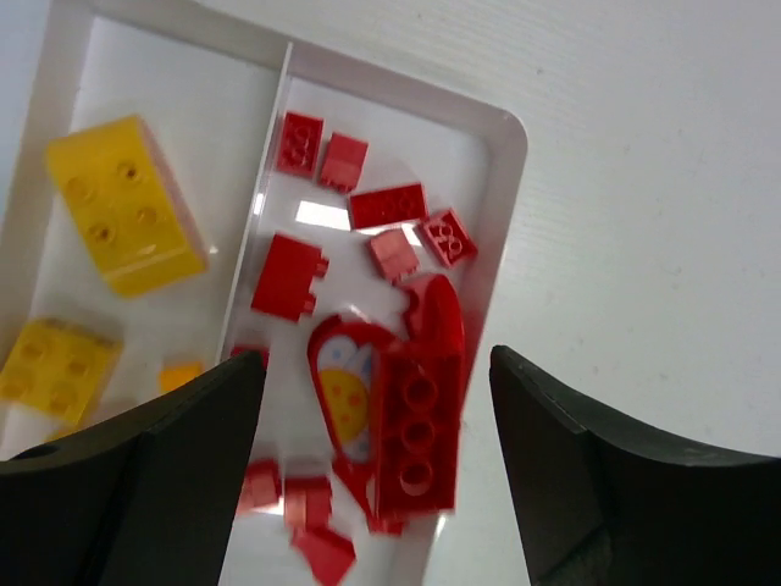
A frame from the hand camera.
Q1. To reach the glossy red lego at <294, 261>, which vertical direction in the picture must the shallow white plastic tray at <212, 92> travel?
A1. down

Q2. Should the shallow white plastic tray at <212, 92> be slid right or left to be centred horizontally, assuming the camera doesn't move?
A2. right

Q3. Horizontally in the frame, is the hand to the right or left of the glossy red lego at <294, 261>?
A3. right

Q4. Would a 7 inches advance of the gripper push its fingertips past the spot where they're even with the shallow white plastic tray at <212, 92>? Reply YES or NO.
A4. YES

